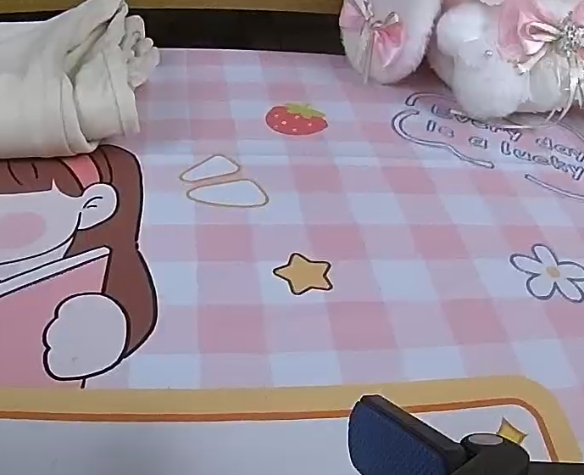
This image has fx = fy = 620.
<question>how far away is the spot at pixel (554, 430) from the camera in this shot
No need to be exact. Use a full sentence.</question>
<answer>The image puts the spot at pixel (554, 430) at a depth of 22 centimetres.</answer>
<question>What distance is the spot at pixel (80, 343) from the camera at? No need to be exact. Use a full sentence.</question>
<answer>The spot at pixel (80, 343) appears at a camera distance of 23 centimetres.</answer>
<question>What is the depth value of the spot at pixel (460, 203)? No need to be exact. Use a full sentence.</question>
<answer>The distance between the camera and the spot at pixel (460, 203) comes out to 33 centimetres.</answer>
